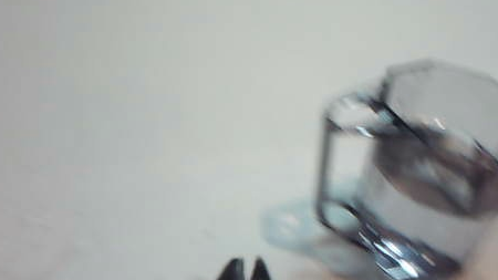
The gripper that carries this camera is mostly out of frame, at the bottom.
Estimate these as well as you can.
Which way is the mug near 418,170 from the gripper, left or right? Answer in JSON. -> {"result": "right"}
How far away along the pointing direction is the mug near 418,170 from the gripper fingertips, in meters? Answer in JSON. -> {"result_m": 0.119}
